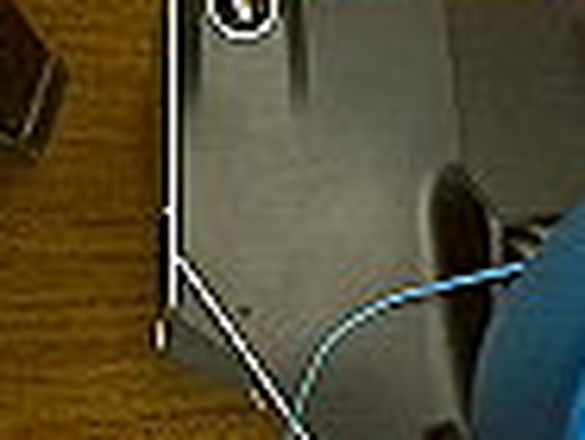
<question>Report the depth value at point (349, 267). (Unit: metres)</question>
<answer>Somewhere near 0.429 m.</answer>
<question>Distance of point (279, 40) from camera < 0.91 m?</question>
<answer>Yes</answer>
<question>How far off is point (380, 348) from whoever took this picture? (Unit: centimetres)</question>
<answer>About 41.8 cm.</answer>
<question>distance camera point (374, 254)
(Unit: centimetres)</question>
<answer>It's roughly 43.2 cm from the lens.</answer>
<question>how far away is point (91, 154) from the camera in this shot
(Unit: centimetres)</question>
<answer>Somewhere near 58.8 cm.</answer>
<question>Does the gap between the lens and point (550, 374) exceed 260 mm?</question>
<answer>No</answer>
